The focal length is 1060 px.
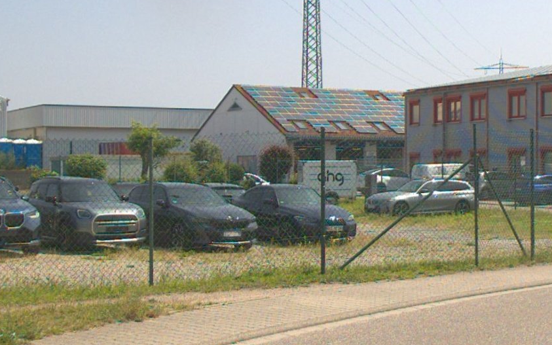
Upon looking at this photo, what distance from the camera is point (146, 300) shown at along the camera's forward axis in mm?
12019

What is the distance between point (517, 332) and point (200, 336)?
312cm

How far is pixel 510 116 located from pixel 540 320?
51.5 m

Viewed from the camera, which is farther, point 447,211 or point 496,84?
point 496,84

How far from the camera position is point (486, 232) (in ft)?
107

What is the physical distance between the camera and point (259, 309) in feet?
37.2

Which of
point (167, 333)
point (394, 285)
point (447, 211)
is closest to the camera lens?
point (167, 333)

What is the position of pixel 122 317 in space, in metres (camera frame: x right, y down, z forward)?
(-1.47, 1.32, 10.33)

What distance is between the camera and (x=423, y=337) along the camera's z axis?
384 inches

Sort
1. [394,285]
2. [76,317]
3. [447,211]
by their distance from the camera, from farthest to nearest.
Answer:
[447,211]
[394,285]
[76,317]

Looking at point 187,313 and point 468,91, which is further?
point 468,91

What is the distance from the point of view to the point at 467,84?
64735 millimetres

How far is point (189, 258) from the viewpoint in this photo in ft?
76.8

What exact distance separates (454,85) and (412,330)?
57.4 metres

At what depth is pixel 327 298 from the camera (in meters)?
12.0

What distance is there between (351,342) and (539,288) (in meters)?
5.06

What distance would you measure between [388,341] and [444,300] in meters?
3.02

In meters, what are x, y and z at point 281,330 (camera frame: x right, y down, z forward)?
(0.05, 1.42, 9.98)

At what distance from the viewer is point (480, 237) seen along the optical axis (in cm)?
3031

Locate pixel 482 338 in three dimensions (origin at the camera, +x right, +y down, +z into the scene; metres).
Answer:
(1.95, 1.49, 9.86)

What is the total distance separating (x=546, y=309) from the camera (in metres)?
11.7

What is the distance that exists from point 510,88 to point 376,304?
168 ft

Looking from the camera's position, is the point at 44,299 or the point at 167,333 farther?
the point at 44,299
